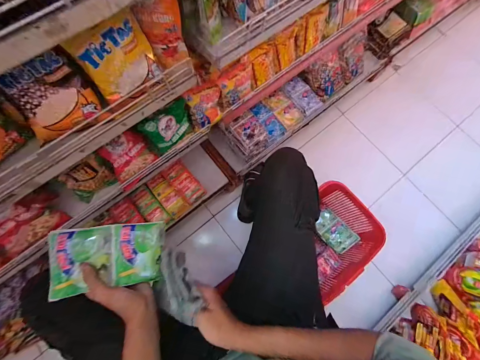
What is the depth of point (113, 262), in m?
0.38
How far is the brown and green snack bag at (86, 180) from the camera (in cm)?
59.0
